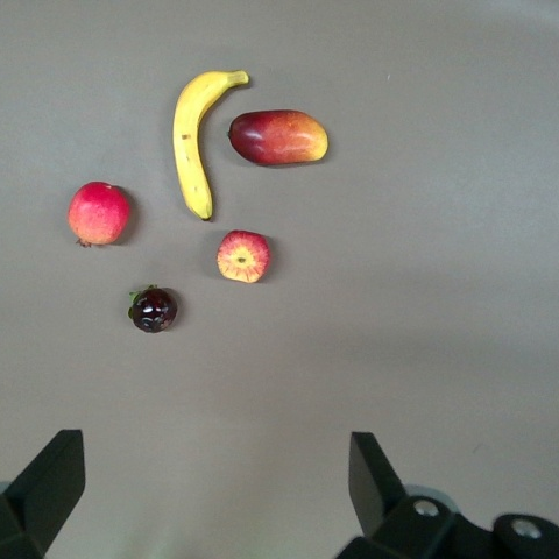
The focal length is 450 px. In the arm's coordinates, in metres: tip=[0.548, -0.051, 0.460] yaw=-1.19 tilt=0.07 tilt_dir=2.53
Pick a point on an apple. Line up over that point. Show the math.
Apple: pixel (242, 256)
Spot straight below the gripper: (256, 287)
Error right in the image ≈ -0.014 m
Error up in the image ≈ 0.048 m
Image right, in the arm's axes = (cos(yaw), sin(yaw)) = (cos(-1.19), sin(-1.19)) = (0.372, -0.928)
Image up, in the arm's axes = (-sin(yaw), cos(yaw)) = (0.928, 0.372)
Move = error right * image right + error up * image up = -0.014 * (0.372, -0.928) + 0.048 * (0.928, 0.372) = (0.039, 0.031) m
New position = tip + move = (0.548, -0.051) + (0.039, 0.031) = (0.587, -0.020) m
Length of the move = sqrt(0.039^2 + 0.031^2) = 0.050 m
Lined up to begin with (within 0.02 m)? 0.050 >= 0.02, so no
